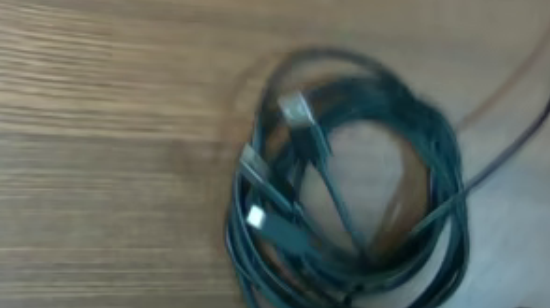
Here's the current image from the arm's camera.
[request] Estimate the camera's range to point 14,232. A rough figure will do. Spell it out.
[reply] Twenty-three centimetres.
[request] How far are point 96,258 and point 45,266 from each other? A rough figure will do. Spell it out.
[reply] Two centimetres.
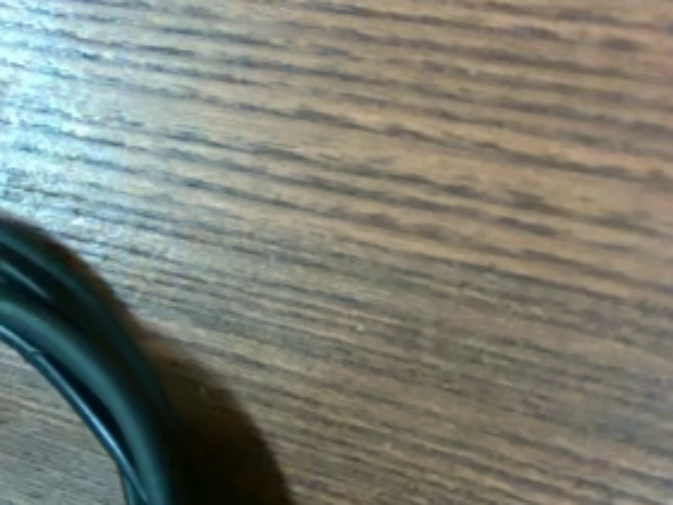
[request] Estimate the camera's range to point 46,297. A rough figure will do. Spell it out.
[reply] Ten centimetres.
[request] How far are point 619,15 and point 552,185 from each other? A rough figure will do. Spell it out.
[reply] Two centimetres.
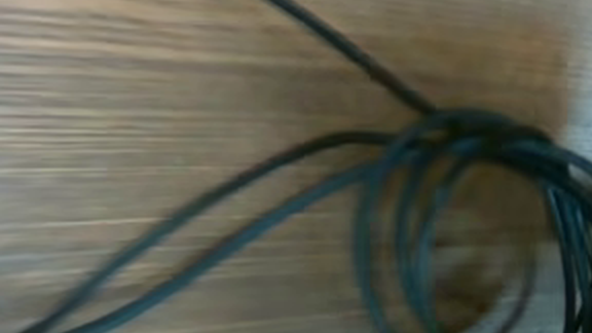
[request] Estimate the camera's range to point 146,241. A rough figure will do. Spell it out.
[reply] Twenty centimetres.
[request] How far are point 146,241 and point 247,225 from each other? A rough figure will do. Spell it out.
[reply] Three centimetres.
